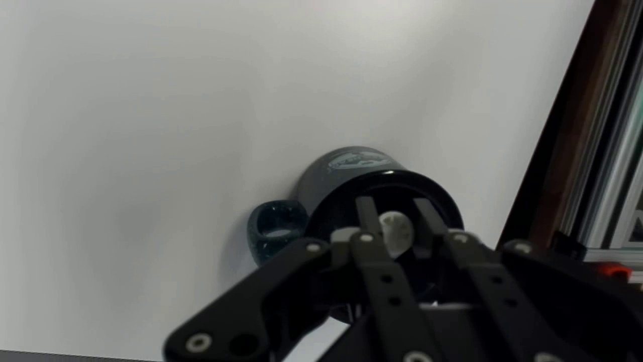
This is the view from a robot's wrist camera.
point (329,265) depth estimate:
120 mm
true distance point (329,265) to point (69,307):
276 mm
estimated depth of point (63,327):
296 mm
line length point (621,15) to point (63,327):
539 mm
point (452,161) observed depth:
306 mm
